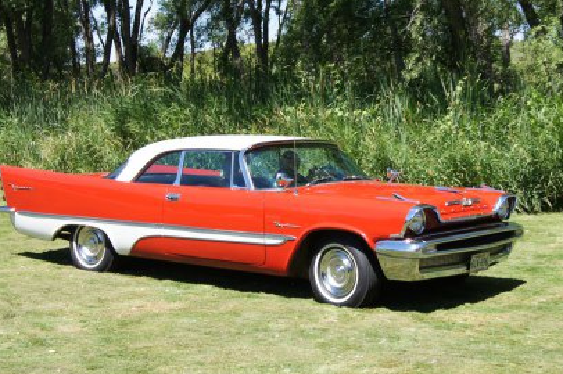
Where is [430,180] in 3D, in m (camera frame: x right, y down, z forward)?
(2.29, -0.09, 13.63)

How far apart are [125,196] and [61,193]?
96 cm

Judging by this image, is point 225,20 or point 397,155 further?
point 225,20

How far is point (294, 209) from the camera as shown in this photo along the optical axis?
7648 mm

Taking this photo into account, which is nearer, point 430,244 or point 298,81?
point 430,244

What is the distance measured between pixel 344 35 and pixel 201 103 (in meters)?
5.64

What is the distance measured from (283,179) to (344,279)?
1.07 meters

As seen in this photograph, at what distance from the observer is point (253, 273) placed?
894 cm

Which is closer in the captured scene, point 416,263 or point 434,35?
point 416,263

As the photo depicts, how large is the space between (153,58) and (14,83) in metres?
21.7

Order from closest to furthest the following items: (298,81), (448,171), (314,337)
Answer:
(314,337) < (448,171) < (298,81)

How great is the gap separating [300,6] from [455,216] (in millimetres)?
17030

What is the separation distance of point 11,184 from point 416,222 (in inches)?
202

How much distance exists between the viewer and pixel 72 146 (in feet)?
61.7

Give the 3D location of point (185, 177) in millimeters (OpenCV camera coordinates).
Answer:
(-927, -88, 8676)

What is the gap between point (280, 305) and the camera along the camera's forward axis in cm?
775

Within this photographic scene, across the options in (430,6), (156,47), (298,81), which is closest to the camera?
(298,81)

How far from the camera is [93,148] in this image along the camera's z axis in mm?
18510

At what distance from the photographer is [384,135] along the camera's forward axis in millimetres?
14367

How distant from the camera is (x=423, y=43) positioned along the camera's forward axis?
2136cm

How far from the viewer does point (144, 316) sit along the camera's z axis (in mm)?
7450

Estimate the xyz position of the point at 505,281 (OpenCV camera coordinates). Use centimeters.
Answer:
(216, 92, 858)

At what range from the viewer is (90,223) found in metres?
9.36
